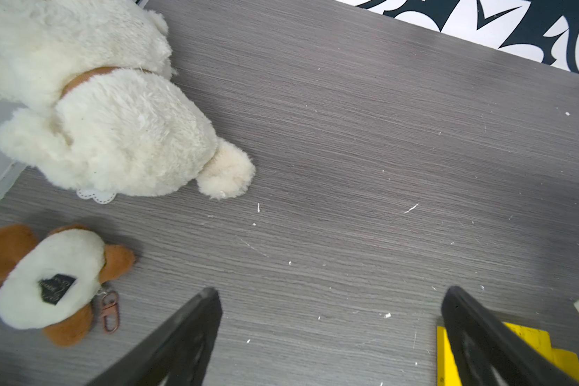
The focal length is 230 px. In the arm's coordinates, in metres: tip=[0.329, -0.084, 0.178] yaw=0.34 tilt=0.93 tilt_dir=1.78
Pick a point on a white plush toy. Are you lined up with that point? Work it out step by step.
White plush toy: at (112, 131)
Where the gripper would land if lowered vertically: (298, 295)
Gap right in the picture ≈ -0.152 m
Gap up in the picture ≈ 0.107 m
Picture right, in the arm's axes = (cos(yaw), sin(yaw)) = (cos(0.34), sin(0.34)) = (0.943, 0.333)
Picture up, in the arm's axes = (-sin(yaw), cos(yaw)) = (-0.333, 0.943)
Move = gap right · picture right + gap up · picture up = -0.152 · (0.943, 0.333) + 0.107 · (-0.333, 0.943) = (-0.179, 0.050) m
Goal = tip + move = (0.329, -0.084) + (-0.179, 0.050) = (0.150, -0.034) m
Length of the move = √((-0.179)² + 0.050²) = 0.186 m
Lined up (within 0.02 m)? 0.186 ≥ 0.02, so no
